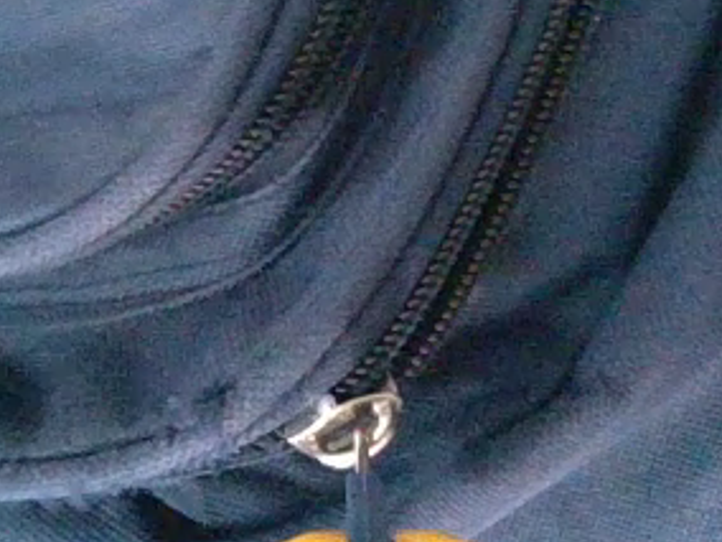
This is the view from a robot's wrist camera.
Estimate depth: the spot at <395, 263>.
11.3 cm
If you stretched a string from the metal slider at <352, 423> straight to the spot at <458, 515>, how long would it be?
2.3 cm
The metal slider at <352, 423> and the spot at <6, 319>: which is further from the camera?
the spot at <6, 319>
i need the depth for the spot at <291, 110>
11.1 cm
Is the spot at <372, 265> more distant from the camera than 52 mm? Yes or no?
yes
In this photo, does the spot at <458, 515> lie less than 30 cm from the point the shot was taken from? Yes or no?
yes
